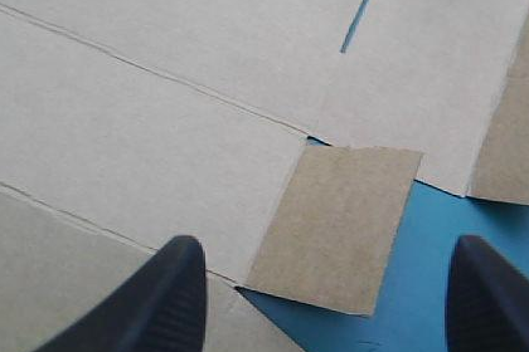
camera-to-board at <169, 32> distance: 40.0 centimeters
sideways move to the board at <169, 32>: 9.7 centimeters left
